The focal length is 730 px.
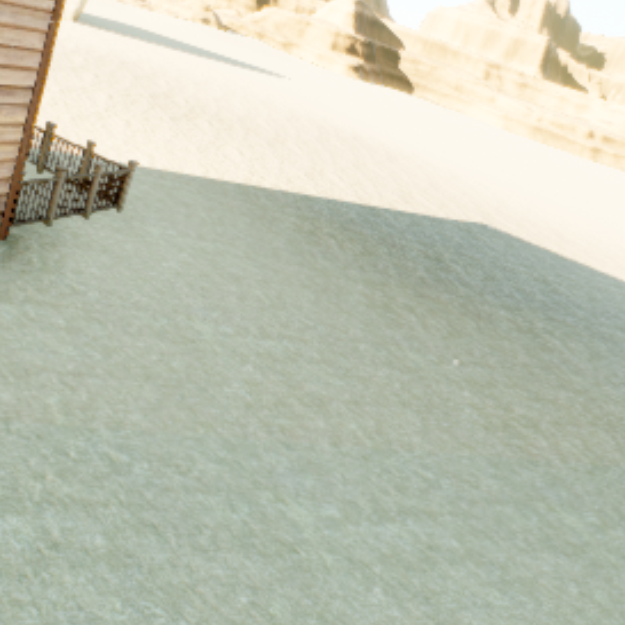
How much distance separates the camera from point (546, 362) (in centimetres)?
1431

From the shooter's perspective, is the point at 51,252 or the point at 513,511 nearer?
the point at 513,511

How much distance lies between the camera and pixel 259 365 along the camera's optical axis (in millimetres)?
10005

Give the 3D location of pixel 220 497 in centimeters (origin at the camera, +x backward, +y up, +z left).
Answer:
(-724, -171, 90)

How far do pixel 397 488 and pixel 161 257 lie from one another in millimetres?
5870

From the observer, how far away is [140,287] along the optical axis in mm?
10886

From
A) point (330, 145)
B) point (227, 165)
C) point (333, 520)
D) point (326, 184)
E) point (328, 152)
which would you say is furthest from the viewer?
point (330, 145)

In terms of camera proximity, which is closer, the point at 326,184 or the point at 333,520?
the point at 333,520

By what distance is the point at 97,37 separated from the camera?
38.7 m

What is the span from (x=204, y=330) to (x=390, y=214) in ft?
41.4

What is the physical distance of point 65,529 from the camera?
20.1 ft

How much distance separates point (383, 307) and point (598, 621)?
706 cm

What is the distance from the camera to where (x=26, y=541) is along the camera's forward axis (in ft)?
19.3

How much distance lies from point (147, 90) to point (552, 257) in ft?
53.5

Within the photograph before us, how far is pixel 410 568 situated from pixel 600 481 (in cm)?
434

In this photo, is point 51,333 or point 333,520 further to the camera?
point 51,333

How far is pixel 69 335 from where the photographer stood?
8898 mm

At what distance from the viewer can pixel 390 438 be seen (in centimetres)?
949

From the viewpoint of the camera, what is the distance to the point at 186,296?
1118 centimetres

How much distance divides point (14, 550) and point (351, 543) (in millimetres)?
3107

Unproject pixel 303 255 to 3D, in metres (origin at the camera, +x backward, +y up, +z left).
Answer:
(-15.16, 1.27, 0.23)

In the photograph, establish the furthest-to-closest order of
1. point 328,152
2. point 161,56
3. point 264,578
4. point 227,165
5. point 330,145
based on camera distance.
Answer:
point 161,56 > point 330,145 > point 328,152 > point 227,165 > point 264,578

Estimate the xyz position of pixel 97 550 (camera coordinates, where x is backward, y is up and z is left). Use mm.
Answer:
(-6080, -1861, 1746)
